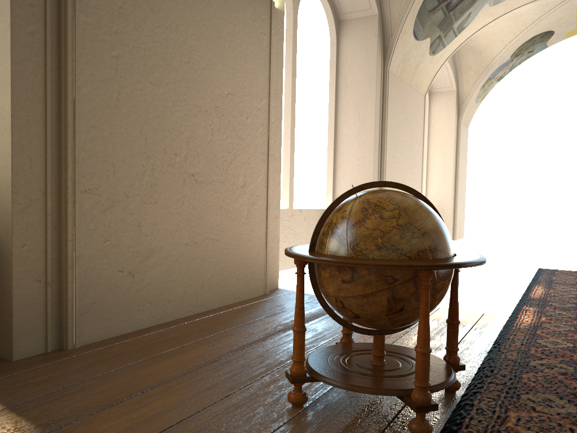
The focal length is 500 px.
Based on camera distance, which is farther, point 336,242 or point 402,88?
point 402,88

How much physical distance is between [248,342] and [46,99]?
2.67 meters

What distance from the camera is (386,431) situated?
2851 mm

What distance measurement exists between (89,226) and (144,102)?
1.33m

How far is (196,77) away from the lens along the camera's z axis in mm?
5483

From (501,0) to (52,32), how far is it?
12.0 m

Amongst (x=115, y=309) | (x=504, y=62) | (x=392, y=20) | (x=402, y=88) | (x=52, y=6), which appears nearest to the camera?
(x=52, y=6)

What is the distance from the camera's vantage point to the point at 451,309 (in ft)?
11.2

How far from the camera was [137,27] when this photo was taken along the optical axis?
15.5 ft

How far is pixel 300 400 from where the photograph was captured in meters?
3.12

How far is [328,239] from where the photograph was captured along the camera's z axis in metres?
3.05

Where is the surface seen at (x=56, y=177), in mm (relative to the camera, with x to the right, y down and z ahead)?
(-1934, -404, 4156)

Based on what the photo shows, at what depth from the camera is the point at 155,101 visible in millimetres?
4963

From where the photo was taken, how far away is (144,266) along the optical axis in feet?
16.2

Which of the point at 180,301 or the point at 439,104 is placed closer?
the point at 180,301

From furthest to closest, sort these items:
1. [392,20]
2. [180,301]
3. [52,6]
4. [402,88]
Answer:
[402,88] > [392,20] > [180,301] > [52,6]

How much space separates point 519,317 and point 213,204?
3745mm

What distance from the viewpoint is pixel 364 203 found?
9.95 feet

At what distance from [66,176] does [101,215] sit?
0.48 meters

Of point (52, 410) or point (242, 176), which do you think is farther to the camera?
point (242, 176)

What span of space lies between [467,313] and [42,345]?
15.0 feet

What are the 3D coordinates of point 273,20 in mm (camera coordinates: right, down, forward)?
(-203, -2801, 6781)

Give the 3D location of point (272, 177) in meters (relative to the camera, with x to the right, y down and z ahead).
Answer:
(-0.23, -0.70, 7.11)
